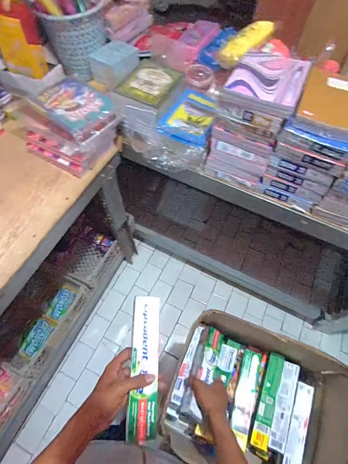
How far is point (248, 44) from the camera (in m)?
0.788
